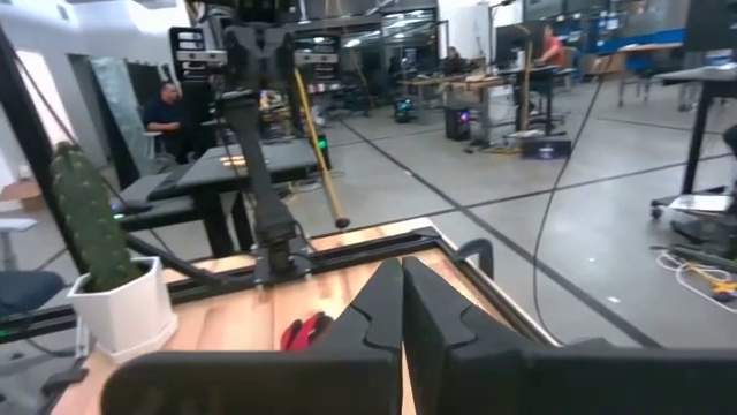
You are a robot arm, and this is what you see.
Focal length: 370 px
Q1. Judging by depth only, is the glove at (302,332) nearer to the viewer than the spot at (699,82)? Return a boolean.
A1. true

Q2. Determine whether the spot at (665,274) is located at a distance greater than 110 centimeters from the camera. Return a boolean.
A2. true

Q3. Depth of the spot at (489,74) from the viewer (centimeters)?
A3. roughly 532.1 centimeters

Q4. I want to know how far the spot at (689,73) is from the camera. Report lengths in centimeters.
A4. roughly 222.5 centimeters

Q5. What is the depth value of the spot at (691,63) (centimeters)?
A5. roughly 245.0 centimeters

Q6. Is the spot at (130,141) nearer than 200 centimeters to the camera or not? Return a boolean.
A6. false

